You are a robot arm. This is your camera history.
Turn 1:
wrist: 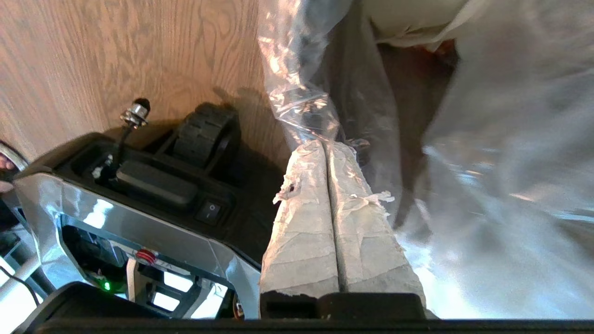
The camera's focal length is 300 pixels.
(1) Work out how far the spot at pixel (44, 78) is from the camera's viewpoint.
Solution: 605 millimetres.
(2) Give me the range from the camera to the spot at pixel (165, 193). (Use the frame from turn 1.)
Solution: 358 millimetres.
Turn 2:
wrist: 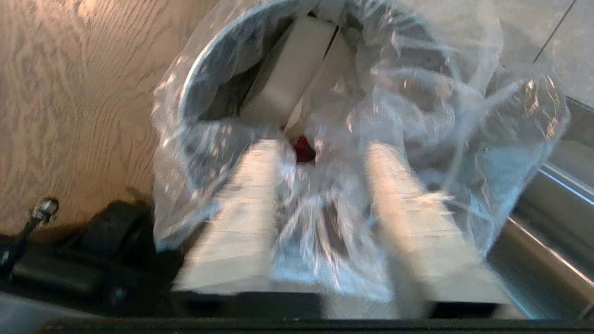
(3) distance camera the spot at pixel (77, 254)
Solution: 409 millimetres.
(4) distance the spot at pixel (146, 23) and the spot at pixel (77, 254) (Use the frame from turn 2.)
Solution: 344 millimetres.
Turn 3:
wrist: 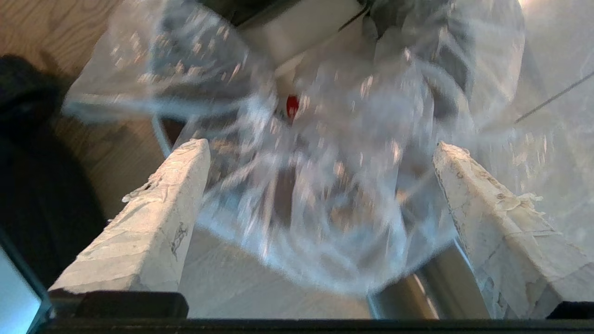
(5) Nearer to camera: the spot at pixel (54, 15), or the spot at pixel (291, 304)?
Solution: The spot at pixel (54, 15).
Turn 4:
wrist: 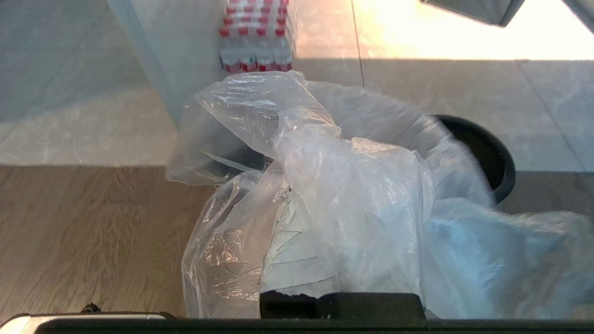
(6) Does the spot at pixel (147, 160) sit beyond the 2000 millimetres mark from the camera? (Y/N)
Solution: N.
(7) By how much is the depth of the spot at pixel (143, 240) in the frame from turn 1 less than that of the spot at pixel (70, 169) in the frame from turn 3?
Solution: 75 millimetres.
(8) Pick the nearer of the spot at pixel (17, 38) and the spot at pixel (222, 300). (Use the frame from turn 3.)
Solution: The spot at pixel (17, 38).
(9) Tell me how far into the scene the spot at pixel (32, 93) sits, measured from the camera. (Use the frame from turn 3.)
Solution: 391 millimetres.
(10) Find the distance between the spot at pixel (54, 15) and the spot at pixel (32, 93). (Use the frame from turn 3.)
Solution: 115 millimetres.
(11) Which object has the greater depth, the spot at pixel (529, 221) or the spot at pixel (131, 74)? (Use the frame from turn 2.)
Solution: The spot at pixel (131, 74).
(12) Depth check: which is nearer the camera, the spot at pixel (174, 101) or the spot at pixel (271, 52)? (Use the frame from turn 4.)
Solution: The spot at pixel (174, 101).
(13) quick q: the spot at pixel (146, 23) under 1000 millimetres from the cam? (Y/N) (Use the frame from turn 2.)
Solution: Y.
